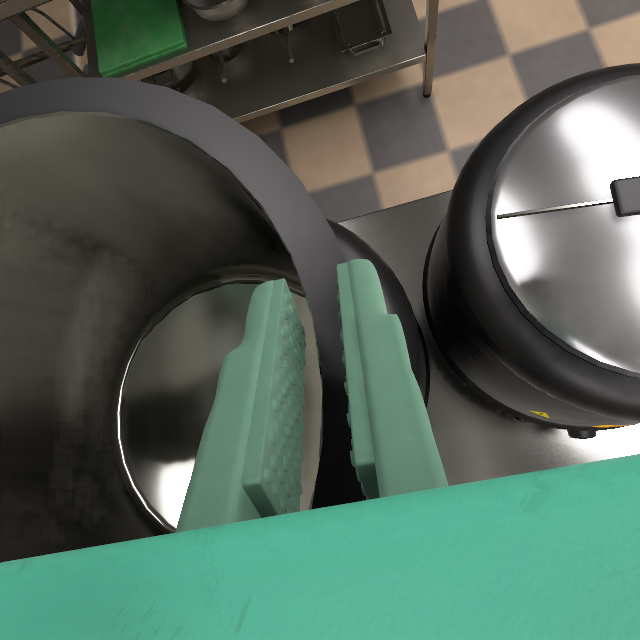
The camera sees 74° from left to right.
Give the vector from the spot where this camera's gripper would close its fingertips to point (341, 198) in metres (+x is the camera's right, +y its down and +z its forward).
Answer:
(0.083, -0.454, 1.500)

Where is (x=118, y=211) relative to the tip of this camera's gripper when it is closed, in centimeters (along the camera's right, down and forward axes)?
(-11.5, -4.7, 9.9)

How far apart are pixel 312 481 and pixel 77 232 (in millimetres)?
235

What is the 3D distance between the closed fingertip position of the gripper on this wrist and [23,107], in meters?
0.139

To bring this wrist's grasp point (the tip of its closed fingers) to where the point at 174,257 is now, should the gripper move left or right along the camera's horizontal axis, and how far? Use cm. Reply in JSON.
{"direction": "left", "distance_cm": 10.8}

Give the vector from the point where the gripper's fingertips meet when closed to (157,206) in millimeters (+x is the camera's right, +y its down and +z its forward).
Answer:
(-92, -50, 97)

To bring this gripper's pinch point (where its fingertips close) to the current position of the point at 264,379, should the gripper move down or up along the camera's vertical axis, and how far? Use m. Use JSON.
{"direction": "down", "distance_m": 0.028}

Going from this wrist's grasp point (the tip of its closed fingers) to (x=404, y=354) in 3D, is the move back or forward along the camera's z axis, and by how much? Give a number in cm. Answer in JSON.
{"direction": "back", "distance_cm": 6.1}

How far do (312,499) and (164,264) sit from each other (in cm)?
24.9

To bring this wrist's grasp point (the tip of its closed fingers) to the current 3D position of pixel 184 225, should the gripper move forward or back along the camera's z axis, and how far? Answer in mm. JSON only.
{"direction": "forward", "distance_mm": 123}

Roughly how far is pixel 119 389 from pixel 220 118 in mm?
292

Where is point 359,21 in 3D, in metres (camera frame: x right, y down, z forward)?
(0.141, -1.068, 1.525)

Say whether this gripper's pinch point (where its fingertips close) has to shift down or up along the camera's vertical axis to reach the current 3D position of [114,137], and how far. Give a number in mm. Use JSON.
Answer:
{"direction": "up", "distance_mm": 61}

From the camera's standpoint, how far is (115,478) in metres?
0.344

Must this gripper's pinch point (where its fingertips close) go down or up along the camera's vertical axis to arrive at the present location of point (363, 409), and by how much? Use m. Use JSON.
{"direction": "down", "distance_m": 0.031}

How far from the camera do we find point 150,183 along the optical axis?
0.711 ft

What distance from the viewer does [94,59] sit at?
1.329 metres

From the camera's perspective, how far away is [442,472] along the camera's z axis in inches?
2.43

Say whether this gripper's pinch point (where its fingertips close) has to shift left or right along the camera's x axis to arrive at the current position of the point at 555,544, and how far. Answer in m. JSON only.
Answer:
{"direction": "right", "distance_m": 0.022}

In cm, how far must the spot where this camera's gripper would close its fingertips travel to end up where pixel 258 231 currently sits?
10.2
